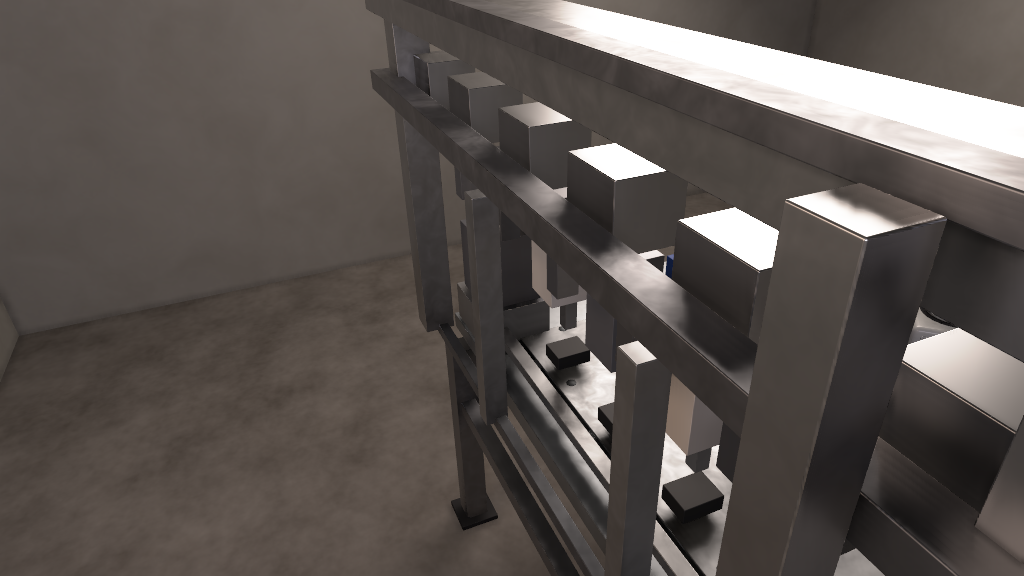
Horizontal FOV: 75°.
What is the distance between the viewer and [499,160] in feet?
3.69

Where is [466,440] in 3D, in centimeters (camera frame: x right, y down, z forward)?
(-15.7, 52.7, 231.5)

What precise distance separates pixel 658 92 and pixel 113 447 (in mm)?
3100

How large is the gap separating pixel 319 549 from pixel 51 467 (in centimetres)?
132.5

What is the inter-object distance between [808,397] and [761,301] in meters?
0.29

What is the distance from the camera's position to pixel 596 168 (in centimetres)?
93.4

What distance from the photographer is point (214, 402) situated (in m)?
3.17

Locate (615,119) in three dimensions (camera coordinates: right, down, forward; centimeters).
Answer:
(11.3, -18.3, 72.9)

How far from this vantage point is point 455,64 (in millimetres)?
1618

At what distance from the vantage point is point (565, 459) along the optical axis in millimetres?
1598

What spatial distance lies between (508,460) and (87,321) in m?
3.06

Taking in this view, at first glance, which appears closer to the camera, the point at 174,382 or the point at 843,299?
the point at 843,299

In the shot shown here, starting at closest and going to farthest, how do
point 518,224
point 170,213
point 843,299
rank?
1. point 843,299
2. point 518,224
3. point 170,213

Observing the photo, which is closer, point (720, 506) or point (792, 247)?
point (792, 247)

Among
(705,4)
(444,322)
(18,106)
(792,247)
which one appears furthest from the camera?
(705,4)

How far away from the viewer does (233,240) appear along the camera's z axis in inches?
155.73

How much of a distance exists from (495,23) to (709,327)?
53.0cm

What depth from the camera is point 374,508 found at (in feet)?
8.46

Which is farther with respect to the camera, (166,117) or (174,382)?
(166,117)

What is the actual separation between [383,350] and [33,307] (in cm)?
198.9

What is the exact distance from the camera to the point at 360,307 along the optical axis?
3.88m

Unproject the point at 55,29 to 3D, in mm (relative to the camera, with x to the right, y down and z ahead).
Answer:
(-2165, -1226, 3177)

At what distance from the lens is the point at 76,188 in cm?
351.3
